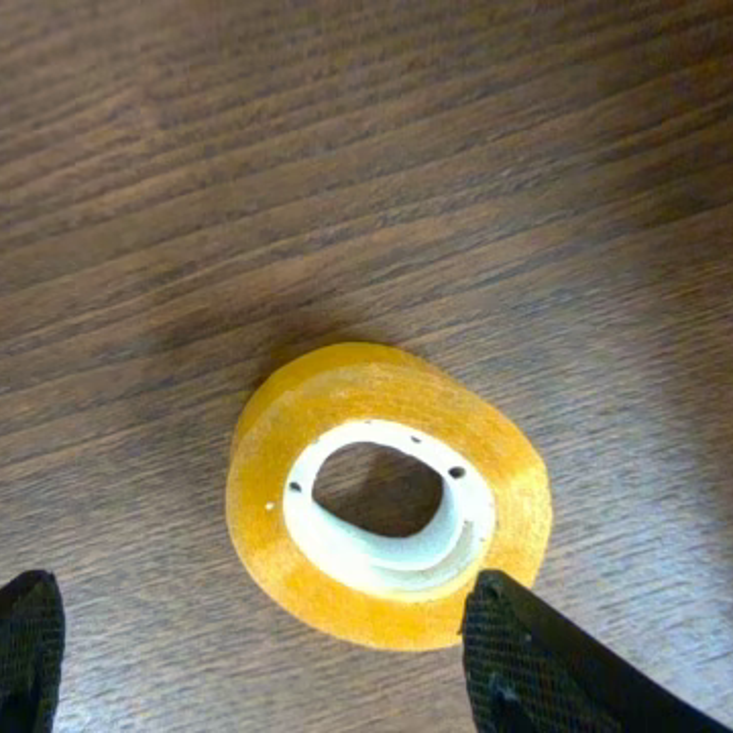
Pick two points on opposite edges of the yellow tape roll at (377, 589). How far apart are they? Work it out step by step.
Real size ~ 5.0 cm
Edge pixels: (301, 620), (462, 387)
Size in the image = sqrt((462 - 301)**2 + (620 - 387)**2) = 283 px
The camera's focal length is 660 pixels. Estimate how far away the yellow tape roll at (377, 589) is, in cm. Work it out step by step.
Depth = focal length * real size / size in the image = 660 * 5.0 / 283 = 11.7 cm
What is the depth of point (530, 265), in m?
0.12
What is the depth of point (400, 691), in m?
0.14
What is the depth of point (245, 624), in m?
0.14
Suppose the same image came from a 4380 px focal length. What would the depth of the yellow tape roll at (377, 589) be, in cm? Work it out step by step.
Depth = focal length * real size / size in the image = 4380 * 5.0 / 283 = 77.4 cm
